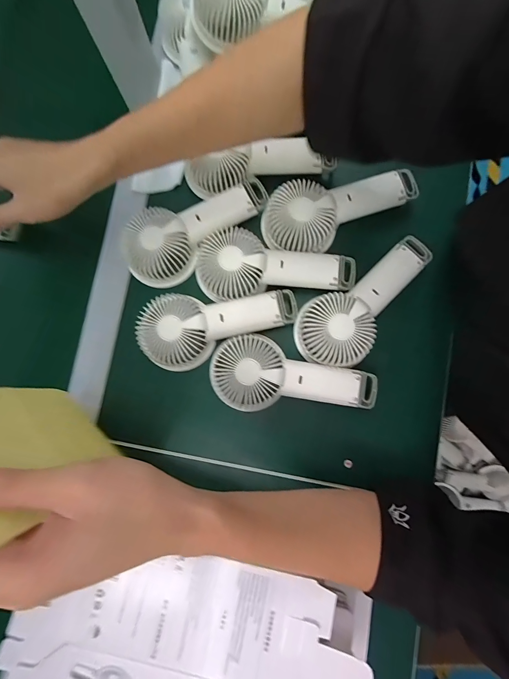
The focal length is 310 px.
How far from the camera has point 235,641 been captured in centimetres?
26.2

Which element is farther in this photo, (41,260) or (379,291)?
(41,260)

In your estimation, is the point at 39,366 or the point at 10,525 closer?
the point at 10,525

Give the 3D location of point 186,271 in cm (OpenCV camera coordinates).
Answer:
(-8.3, -8.3, 37.2)

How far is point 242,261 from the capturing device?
342 millimetres

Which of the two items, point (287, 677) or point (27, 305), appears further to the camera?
point (27, 305)

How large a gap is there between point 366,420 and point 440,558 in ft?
0.513

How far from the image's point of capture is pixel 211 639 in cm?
25.9

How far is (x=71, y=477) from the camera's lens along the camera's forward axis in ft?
0.541

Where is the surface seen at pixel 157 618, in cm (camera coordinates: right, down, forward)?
(-8.3, 23.9, 26.4)

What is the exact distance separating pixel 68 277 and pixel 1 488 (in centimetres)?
41.5

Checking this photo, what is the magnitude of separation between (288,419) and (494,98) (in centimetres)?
34.7

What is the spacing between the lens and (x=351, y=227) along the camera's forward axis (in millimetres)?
372

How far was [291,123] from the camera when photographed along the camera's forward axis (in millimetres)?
279

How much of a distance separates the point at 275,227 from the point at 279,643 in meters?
0.397

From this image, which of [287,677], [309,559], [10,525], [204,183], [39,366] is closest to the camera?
[10,525]

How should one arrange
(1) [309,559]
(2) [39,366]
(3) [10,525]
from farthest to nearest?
1. (2) [39,366]
2. (1) [309,559]
3. (3) [10,525]

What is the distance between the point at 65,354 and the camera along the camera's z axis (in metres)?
0.480

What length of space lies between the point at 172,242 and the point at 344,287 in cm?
20.4

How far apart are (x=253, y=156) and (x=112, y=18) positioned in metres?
0.176

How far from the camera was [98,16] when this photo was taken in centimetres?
29.1

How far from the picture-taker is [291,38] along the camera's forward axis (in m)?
0.222

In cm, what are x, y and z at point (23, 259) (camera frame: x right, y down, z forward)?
(-34.4, -11.9, 45.8)
